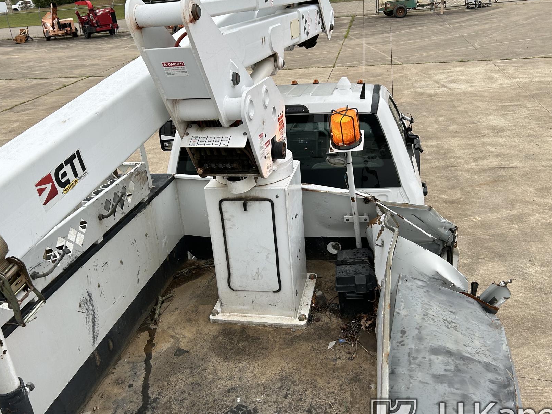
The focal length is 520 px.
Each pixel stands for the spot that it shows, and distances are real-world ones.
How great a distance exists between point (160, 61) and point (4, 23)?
49.8 m

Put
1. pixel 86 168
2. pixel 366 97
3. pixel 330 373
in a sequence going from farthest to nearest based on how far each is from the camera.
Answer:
1. pixel 366 97
2. pixel 330 373
3. pixel 86 168

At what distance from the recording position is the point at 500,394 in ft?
8.61

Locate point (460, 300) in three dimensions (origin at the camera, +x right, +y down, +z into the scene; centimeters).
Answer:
(121, 61, 341)

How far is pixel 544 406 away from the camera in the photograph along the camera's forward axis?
11.4 feet

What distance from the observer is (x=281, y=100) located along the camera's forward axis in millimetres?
3813

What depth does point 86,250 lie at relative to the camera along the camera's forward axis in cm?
358

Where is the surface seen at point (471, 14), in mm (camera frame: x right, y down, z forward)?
(9313, -9164, 25157)

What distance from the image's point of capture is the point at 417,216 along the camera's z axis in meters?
4.14

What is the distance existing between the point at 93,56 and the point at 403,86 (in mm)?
15680

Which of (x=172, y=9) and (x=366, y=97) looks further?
(x=366, y=97)

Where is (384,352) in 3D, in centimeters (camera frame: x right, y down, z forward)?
(53, 71, 251)

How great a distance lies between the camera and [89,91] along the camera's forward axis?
2.57m

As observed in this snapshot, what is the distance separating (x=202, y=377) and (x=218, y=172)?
150cm

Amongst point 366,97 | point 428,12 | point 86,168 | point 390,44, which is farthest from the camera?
point 428,12

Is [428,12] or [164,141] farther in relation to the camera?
[428,12]

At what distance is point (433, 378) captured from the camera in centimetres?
267

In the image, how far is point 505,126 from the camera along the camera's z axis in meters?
9.63

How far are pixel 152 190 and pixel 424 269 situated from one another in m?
2.41

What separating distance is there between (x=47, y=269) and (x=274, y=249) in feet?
5.44

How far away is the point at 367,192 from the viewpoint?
177 inches

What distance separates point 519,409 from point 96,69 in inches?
795

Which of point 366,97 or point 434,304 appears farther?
point 366,97
